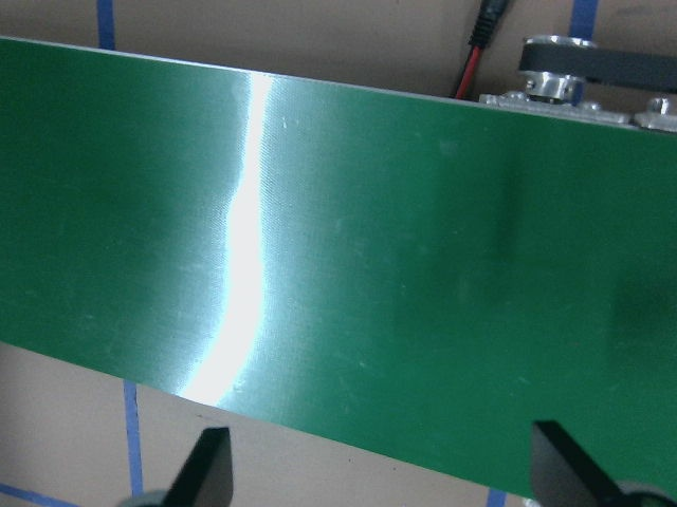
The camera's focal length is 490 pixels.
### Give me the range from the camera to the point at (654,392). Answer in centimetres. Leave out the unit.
17.7

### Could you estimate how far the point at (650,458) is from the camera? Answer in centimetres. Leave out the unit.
18.3

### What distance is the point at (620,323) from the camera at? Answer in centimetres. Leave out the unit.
17.4

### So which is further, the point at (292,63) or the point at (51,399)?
point at (51,399)

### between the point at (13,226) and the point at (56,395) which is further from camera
point at (56,395)

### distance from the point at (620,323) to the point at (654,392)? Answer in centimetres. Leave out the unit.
2.9

